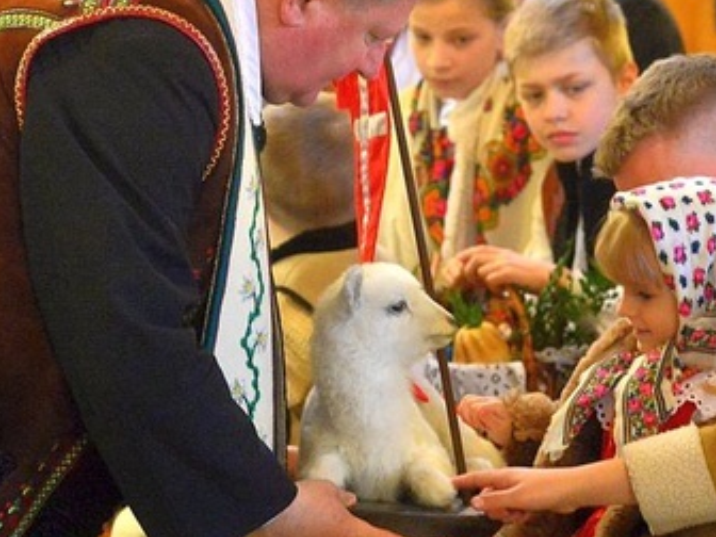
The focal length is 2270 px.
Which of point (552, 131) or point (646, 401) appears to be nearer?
point (646, 401)

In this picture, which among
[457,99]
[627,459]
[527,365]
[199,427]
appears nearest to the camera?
[199,427]

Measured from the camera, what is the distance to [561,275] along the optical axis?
12.1 feet

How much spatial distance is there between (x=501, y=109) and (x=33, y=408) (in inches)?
76.4

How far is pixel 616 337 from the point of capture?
3322mm

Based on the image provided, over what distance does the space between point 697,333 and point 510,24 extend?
49.4 inches

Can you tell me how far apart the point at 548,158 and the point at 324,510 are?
5.32 ft

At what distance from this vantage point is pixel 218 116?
2614 mm

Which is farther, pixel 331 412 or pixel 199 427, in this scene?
pixel 331 412

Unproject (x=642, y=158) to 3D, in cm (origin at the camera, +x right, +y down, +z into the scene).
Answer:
(42, -16, 337)

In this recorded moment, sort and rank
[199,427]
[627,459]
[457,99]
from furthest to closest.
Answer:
[457,99] → [627,459] → [199,427]

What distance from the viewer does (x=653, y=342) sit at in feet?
10.2

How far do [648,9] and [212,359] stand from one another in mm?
2656

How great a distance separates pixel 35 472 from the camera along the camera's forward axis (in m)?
2.64

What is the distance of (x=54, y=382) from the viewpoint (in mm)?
2618

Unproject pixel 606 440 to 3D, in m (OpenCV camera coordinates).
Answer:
(0.36, 0.25, 3.24)

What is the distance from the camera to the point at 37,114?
2522mm

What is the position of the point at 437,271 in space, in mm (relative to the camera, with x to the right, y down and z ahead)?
(146, 6, 4136)

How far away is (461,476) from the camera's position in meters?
3.15

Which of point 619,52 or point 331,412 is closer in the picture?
point 331,412

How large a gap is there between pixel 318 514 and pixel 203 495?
234mm

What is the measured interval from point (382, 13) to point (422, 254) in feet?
1.51

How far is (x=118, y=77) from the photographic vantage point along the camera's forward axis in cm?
253
